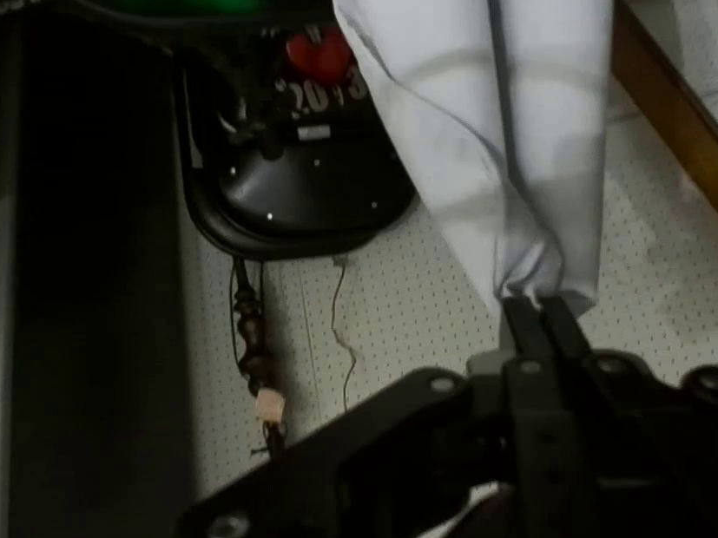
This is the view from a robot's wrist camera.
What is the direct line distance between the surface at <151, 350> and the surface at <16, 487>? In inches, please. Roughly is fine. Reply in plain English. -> Taking depth into account, the surface at <151, 350> and the surface at <16, 487> are 18 in apart.
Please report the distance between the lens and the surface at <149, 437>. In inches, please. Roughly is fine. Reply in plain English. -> From where the picture was taken, the surface at <149, 437> is about 49 in away.
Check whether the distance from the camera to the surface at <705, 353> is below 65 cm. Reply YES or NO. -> NO
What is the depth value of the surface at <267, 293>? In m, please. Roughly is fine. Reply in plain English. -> In camera coordinates, the surface at <267, 293> has a depth of 1.55 m.
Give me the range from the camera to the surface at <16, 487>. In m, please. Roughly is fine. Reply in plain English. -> The surface at <16, 487> sits 0.90 m from the camera.
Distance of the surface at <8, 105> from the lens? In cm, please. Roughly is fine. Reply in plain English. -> Relative to the camera, the surface at <8, 105> sits at a depth of 112 cm.
